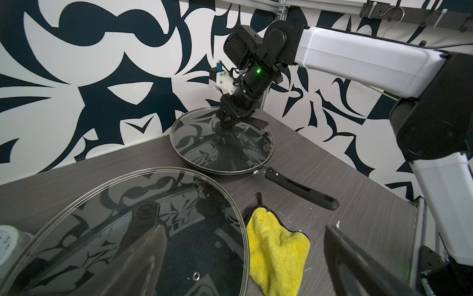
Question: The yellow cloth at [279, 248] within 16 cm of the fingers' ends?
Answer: nope

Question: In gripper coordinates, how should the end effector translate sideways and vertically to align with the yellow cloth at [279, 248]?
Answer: 7.5 cm right, 22.7 cm down

